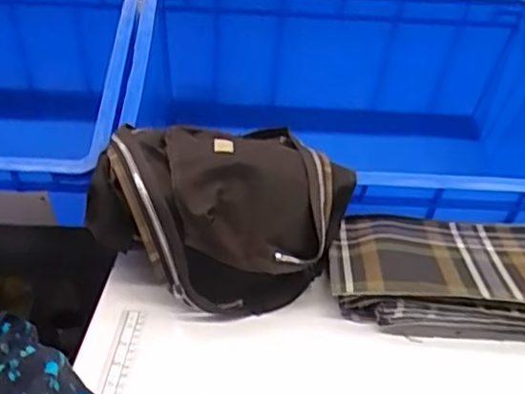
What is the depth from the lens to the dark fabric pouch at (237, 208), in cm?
62.6
